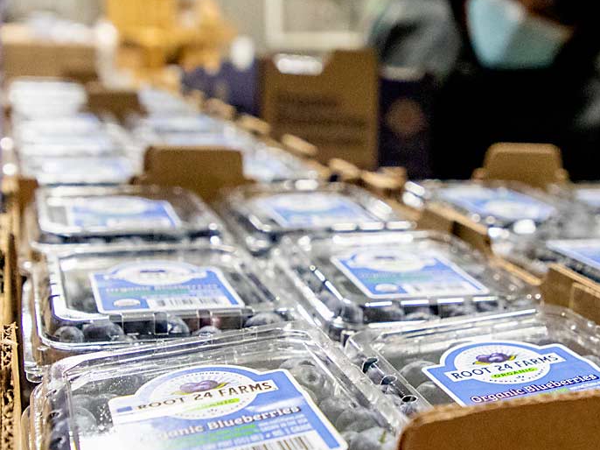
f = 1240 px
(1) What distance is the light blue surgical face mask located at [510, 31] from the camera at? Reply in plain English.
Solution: From the viewpoint of this photo, the light blue surgical face mask located at [510, 31] is 1.887 metres away.
